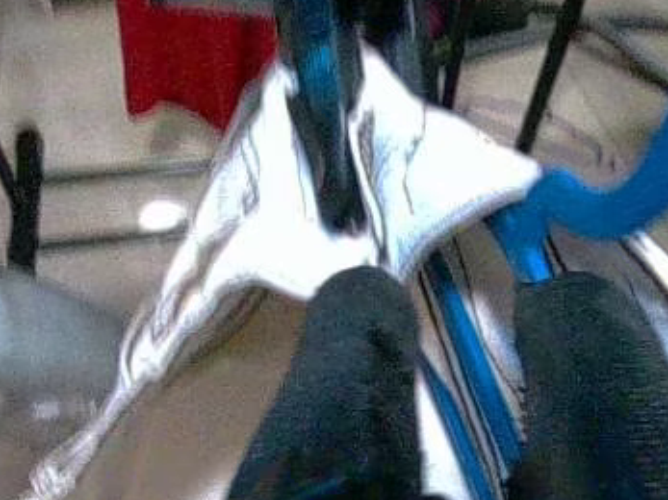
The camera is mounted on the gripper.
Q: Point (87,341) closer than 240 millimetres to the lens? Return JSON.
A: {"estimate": false}
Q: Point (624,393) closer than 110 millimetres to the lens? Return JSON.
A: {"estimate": true}
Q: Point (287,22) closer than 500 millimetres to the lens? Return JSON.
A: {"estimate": true}
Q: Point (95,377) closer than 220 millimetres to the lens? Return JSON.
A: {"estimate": false}
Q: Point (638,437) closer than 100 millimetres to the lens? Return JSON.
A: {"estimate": true}
